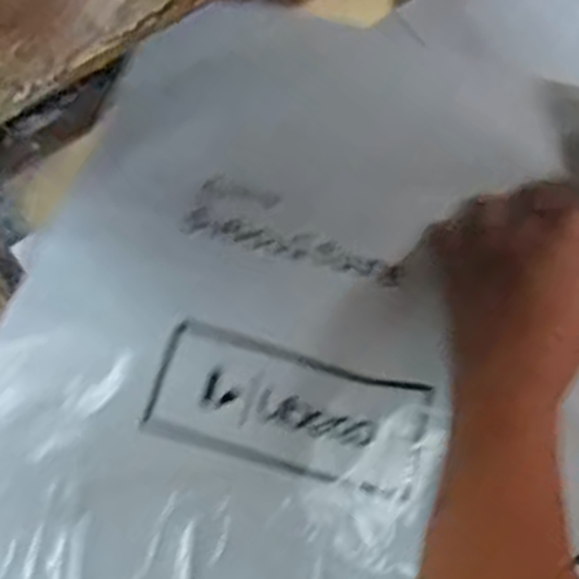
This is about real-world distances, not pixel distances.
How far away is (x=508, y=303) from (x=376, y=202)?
0.193 meters

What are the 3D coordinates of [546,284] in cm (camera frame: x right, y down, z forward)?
(13.9, -0.3, 51.4)

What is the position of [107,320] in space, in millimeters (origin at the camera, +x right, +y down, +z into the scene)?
(-118, 21, 634)

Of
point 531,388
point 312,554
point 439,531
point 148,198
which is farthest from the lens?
point 148,198

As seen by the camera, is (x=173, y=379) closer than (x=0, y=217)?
Yes

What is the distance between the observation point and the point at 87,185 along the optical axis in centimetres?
66.3

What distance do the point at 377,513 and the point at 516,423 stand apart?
141mm

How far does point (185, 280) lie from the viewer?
638 mm

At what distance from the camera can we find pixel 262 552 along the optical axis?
587 mm

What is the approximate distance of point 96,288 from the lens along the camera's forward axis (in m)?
0.641

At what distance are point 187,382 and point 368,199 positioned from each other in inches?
7.20

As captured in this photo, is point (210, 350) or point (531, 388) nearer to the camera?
point (531, 388)

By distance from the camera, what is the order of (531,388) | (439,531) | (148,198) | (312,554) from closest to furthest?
(439,531) → (531,388) → (312,554) → (148,198)

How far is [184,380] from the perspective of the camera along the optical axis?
61.9cm

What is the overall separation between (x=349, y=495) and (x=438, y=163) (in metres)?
0.242

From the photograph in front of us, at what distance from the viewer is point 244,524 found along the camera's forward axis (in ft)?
1.949

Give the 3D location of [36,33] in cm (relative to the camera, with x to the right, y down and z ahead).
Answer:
(-5.4, -5.4, 21.6)

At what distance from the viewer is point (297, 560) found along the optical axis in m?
0.582

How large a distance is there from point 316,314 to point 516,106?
200mm

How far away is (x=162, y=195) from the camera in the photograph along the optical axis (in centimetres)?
65.7

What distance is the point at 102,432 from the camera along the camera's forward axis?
61.5 centimetres

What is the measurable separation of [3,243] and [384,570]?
1.167 ft

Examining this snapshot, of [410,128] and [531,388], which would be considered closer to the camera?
[531,388]
